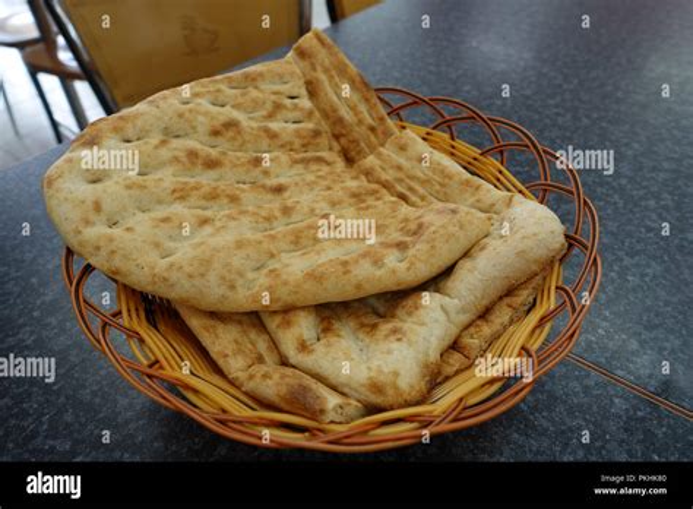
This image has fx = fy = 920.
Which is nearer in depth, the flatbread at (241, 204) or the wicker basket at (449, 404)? the wicker basket
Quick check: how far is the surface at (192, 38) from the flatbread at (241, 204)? 32.2 centimetres
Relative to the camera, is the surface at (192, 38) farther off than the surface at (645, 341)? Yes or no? yes
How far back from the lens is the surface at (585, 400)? 50.9 centimetres
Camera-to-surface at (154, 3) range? 77.8 centimetres
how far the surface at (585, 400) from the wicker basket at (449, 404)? 9.4 centimetres
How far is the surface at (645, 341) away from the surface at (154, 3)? 48.9 centimetres
